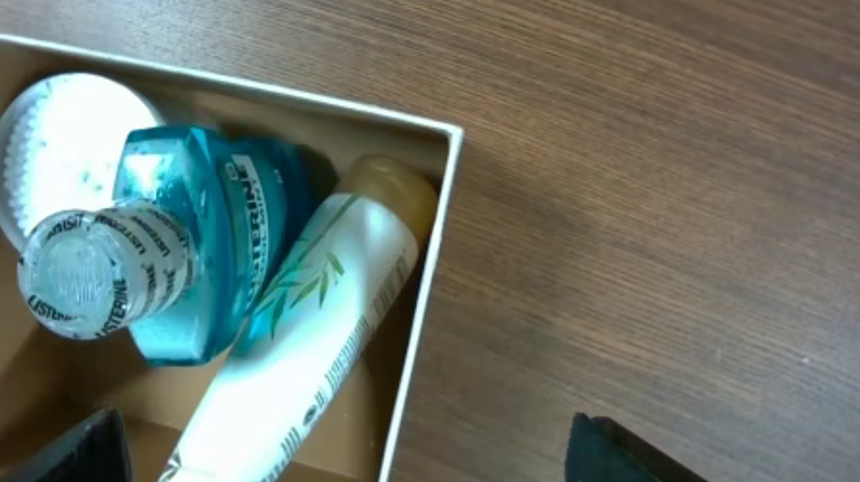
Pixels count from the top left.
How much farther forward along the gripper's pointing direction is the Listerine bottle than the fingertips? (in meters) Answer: 0.065
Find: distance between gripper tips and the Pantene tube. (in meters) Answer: 0.143
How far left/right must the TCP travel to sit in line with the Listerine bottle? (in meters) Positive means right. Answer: -0.053
